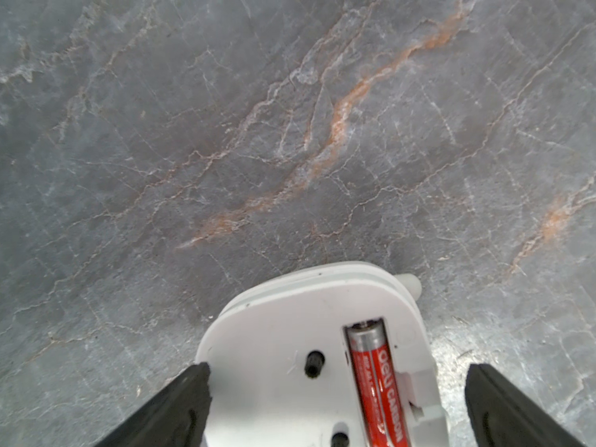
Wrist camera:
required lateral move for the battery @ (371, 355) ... Right.
